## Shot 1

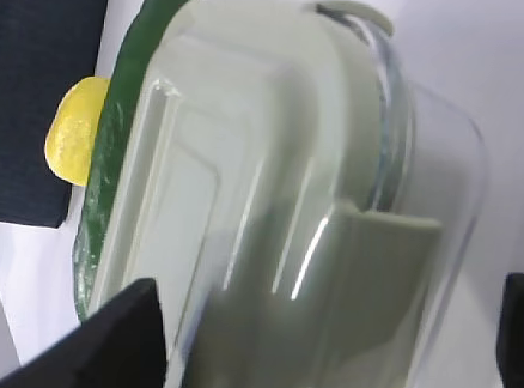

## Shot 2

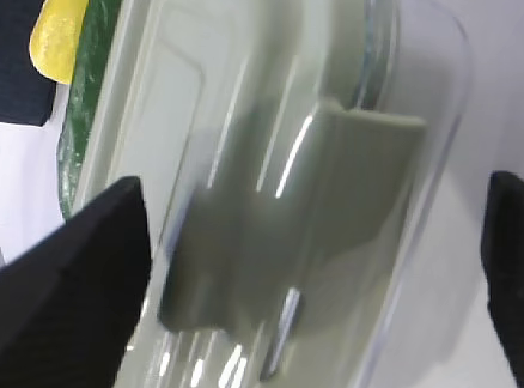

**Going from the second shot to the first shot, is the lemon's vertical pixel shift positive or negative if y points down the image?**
Positive

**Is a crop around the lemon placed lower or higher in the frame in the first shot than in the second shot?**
Lower

